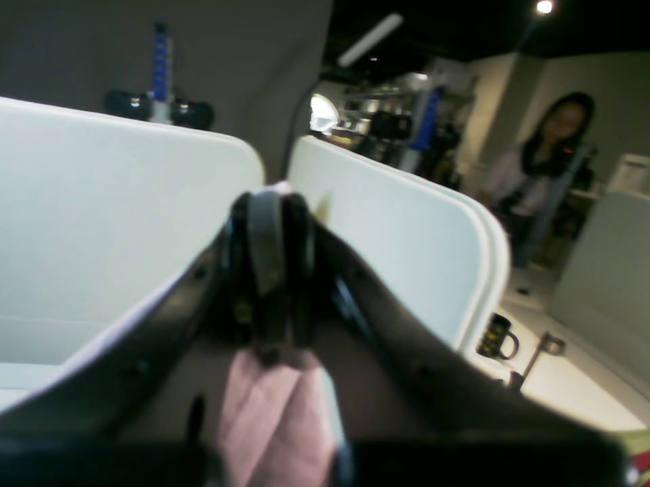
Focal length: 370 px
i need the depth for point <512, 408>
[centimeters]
About 5.4 cm.

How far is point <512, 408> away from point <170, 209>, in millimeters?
Around 574 mm, point to point.

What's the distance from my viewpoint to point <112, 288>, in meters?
Roughly 0.580 m.

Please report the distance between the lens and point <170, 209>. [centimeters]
The depth is 55.6 cm.

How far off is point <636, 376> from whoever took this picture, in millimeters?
The camera is 1131 mm from point <636, 376>.

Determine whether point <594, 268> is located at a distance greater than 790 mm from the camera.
yes

